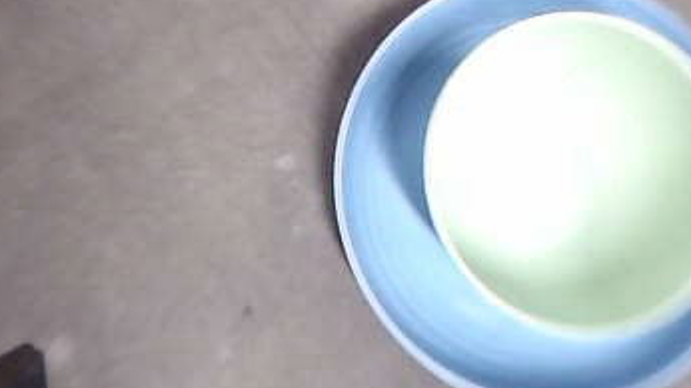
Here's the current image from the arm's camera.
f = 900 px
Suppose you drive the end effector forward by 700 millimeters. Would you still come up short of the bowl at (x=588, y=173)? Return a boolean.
false

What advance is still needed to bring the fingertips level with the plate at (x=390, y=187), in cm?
about 28.1 centimeters

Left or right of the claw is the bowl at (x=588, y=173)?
right

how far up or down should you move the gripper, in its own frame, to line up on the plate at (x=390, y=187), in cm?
down: 9.3 centimeters

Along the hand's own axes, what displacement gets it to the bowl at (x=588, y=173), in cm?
right: 9.7 centimeters; down: 9.3 centimeters; forward: 29.9 centimeters

